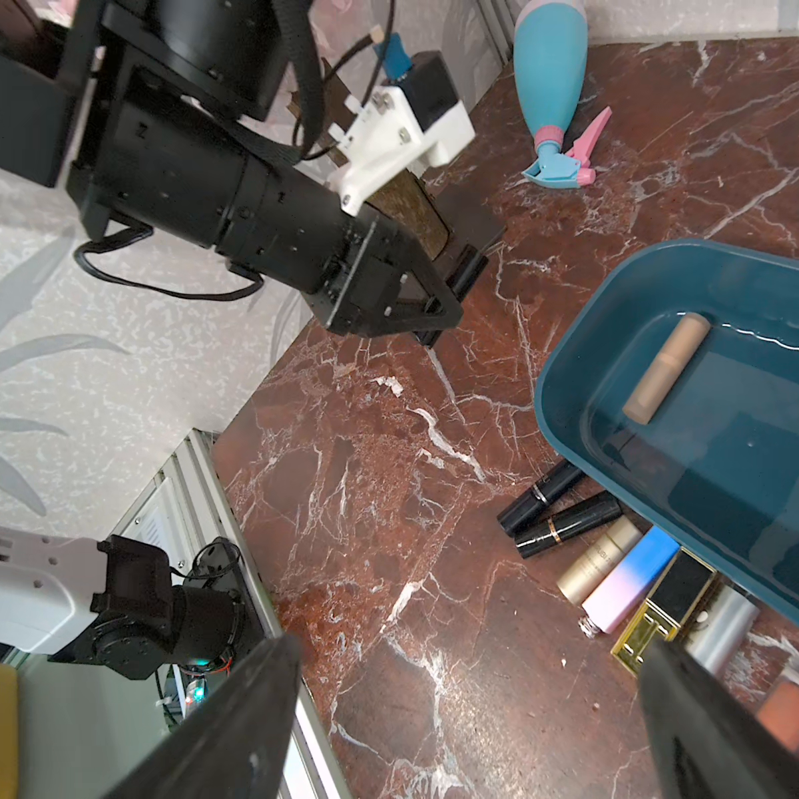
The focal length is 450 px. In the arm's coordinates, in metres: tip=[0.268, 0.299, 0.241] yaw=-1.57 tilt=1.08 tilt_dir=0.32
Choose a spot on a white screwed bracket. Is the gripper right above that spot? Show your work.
White screwed bracket: at (384, 142)
Going straight down, the gripper lands at: (661, 679)
Offset right in the picture ≈ -0.062 m
Offset up in the picture ≈ 0.238 m
Picture right, in the arm's axes = (cos(yaw), sin(yaw)) = (cos(-1.57), sin(-1.57)) = (0.001, -1.000)
Picture up, in the arm's axes = (-sin(yaw), cos(yaw)) = (1.000, 0.001)
Move = offset right × picture right + offset up × picture up = -0.062 × (0.001, -1.000) + 0.238 × (1.000, 0.001) = (0.238, 0.062) m
New position = tip + move = (0.268, 0.299) + (0.238, 0.062) = (0.506, 0.361) m
Length of the move = √(0.238² + 0.062²) = 0.246 m
Lined up (within 0.02 m)? 0.246 ≥ 0.02, so no
